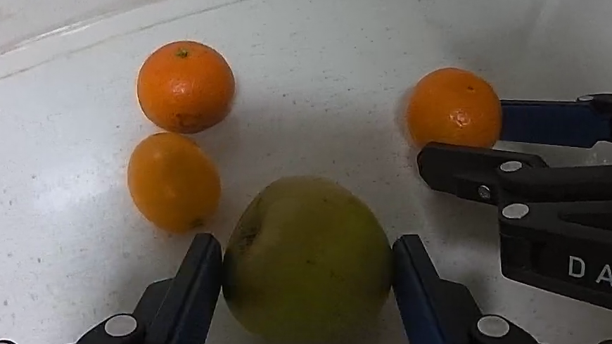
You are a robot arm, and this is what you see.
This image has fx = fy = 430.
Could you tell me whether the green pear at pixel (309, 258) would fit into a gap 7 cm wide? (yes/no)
yes

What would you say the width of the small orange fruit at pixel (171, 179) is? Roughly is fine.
3 cm

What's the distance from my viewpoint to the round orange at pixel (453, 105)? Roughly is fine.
16 cm

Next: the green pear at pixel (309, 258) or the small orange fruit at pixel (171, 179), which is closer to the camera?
the green pear

